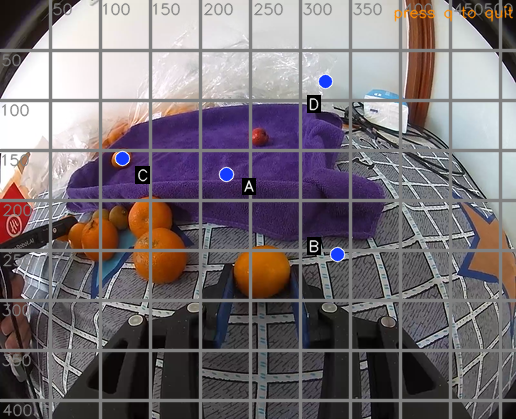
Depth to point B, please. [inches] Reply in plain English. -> Looks like 5.3 inches.
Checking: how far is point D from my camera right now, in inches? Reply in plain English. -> Somewhere near 12.2 inches.
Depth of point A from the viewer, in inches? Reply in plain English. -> Point A sits about 7.9 inches away.
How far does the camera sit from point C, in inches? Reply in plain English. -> Estimated at 9.3 inches.
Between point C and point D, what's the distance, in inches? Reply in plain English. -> About 15.3 inches apart.
